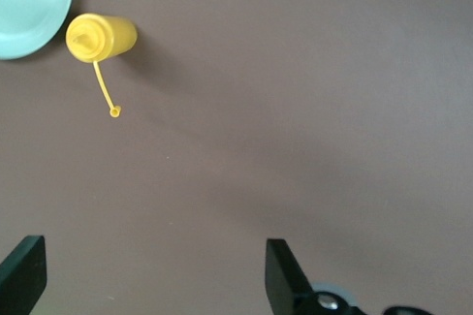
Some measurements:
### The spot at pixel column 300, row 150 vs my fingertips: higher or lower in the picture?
higher

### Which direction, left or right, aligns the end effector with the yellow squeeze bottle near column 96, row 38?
left

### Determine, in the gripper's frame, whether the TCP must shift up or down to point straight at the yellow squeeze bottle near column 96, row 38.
up

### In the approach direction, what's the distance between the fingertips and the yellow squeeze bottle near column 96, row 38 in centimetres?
21.0

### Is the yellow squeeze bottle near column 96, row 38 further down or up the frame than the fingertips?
up

